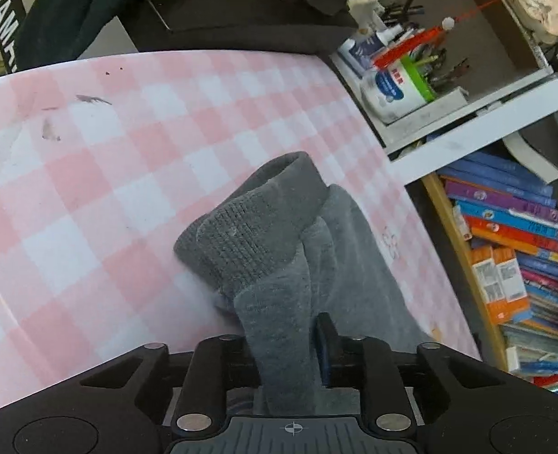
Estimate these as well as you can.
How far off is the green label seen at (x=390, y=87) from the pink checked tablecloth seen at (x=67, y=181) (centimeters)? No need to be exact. roughly 48 centimeters
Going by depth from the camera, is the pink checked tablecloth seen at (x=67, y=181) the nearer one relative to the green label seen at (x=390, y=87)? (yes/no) yes
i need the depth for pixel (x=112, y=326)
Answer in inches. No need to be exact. roughly 5 inches
